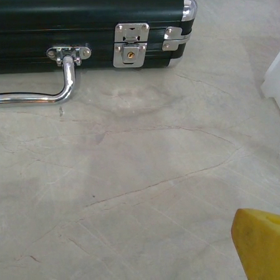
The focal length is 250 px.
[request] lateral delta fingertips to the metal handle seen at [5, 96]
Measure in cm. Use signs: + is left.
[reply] +8.1
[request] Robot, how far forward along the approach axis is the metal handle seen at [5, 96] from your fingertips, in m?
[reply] 0.118
